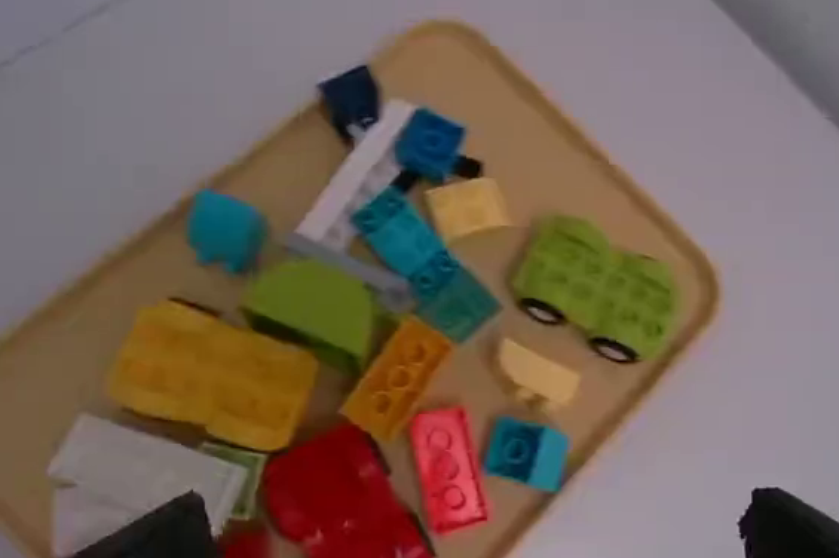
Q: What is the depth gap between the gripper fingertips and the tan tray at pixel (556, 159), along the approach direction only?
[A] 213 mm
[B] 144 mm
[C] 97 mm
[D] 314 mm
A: D
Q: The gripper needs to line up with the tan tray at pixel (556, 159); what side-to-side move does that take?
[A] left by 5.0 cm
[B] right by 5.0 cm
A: B
